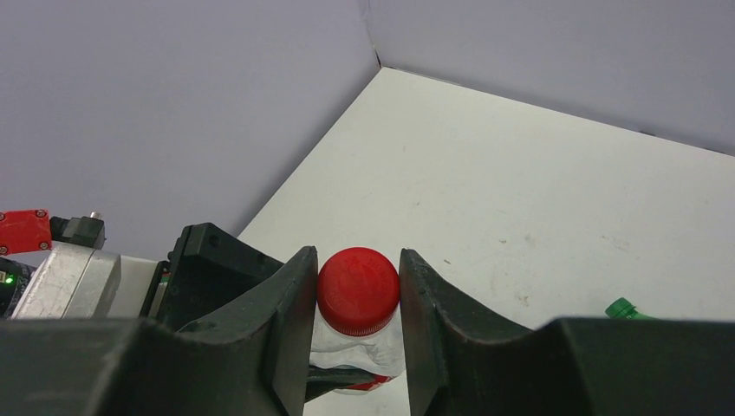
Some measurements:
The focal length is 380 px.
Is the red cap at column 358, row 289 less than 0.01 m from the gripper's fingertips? No
